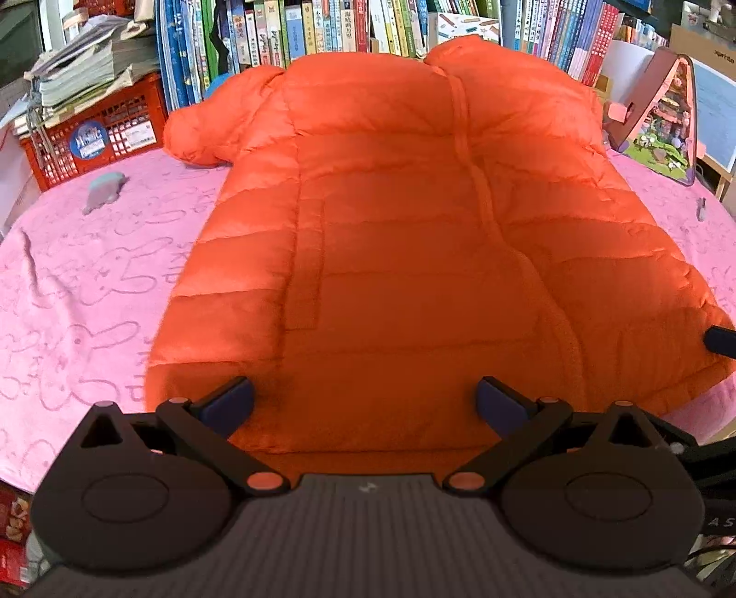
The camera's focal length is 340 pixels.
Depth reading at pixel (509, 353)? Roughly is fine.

6 in

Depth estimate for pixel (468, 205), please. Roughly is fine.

10 in

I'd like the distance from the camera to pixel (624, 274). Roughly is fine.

8 in

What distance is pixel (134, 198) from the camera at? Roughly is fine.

14 in

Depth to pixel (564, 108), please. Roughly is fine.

11 in

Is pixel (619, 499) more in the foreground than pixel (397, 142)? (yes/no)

yes

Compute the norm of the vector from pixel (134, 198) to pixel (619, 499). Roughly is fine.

19 in

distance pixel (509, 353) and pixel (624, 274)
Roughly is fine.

5 in

